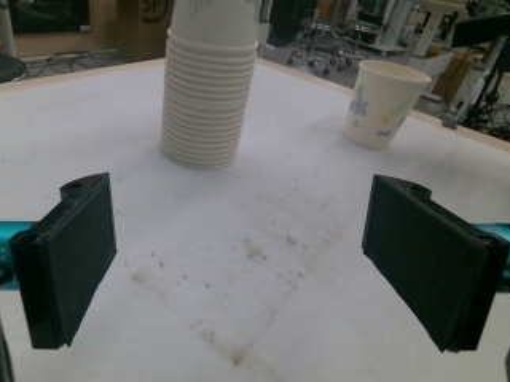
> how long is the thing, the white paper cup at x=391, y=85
around 9.8cm
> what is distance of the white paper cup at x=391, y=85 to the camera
I'd estimate 34.0cm.
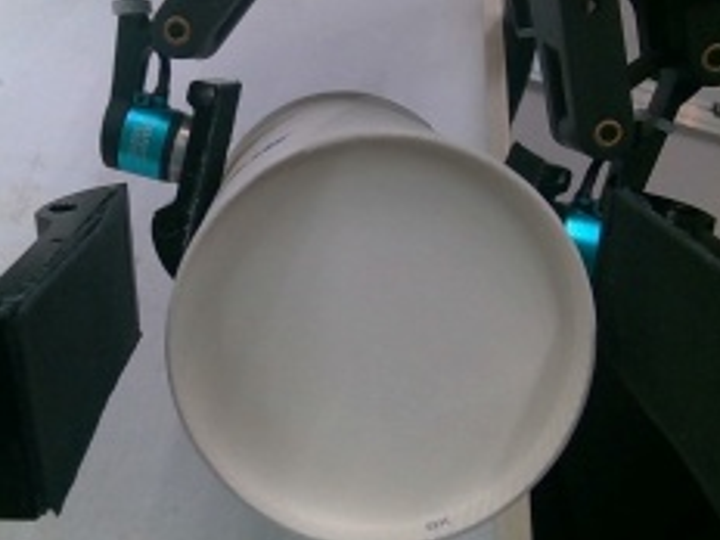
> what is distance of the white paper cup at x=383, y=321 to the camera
I'd estimate 8.1cm.
